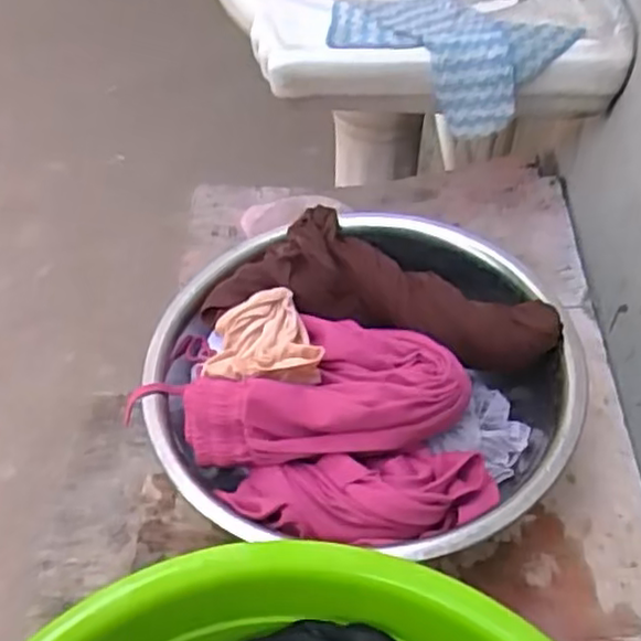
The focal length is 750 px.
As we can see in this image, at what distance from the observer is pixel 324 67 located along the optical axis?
0.717 meters

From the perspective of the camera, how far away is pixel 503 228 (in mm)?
860

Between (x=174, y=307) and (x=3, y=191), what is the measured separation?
1536 millimetres

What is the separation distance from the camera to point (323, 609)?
47.9 centimetres

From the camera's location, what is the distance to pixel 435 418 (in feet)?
1.965

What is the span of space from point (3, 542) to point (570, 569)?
0.968m

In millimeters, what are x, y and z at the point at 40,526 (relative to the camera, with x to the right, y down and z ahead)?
(-483, 356, 1236)

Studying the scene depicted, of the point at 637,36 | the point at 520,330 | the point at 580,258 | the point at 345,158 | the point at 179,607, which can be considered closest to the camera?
the point at 179,607

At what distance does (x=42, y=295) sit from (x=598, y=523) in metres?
1.282

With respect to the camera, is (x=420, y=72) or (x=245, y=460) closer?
(x=245, y=460)

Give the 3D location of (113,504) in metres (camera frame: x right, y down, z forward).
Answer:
(-0.222, 0.197, 0.775)

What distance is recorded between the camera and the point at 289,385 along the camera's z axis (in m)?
0.588

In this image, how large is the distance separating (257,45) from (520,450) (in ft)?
1.469

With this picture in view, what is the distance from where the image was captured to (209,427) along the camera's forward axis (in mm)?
590

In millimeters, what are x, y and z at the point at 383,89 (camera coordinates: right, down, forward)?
(57, -216, 736)

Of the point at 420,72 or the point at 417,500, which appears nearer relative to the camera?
the point at 417,500

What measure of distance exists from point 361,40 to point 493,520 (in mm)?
447

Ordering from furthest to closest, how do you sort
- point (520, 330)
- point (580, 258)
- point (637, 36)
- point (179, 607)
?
1. point (580, 258)
2. point (637, 36)
3. point (520, 330)
4. point (179, 607)

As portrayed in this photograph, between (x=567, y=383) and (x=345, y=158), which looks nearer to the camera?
(x=567, y=383)

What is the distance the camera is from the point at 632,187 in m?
0.733

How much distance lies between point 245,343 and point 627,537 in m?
0.355

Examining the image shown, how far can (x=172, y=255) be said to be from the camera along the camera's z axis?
167.1 cm

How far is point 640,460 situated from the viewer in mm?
679
